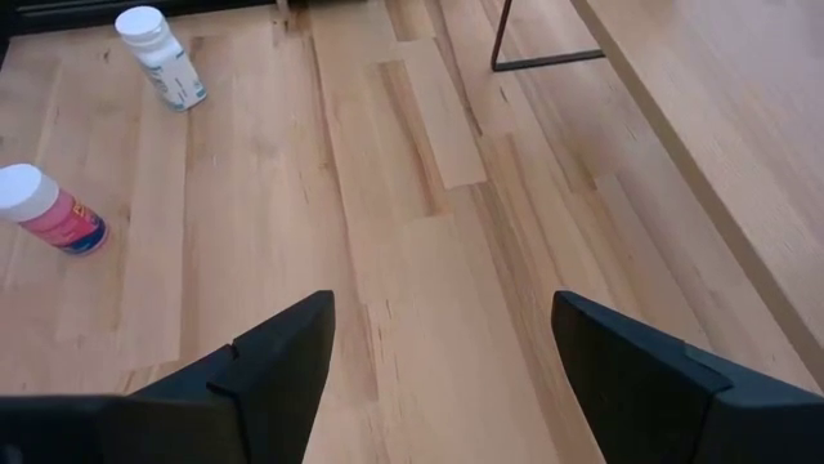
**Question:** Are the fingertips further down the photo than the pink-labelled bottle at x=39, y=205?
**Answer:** yes

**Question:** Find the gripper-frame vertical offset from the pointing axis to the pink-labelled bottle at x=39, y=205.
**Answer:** 2.8 cm down

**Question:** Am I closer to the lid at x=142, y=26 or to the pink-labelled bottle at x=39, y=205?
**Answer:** the pink-labelled bottle

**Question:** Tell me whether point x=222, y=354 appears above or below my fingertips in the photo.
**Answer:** below

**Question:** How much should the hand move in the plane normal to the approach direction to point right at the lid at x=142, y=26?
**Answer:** 24.0 cm left, 9.8 cm up

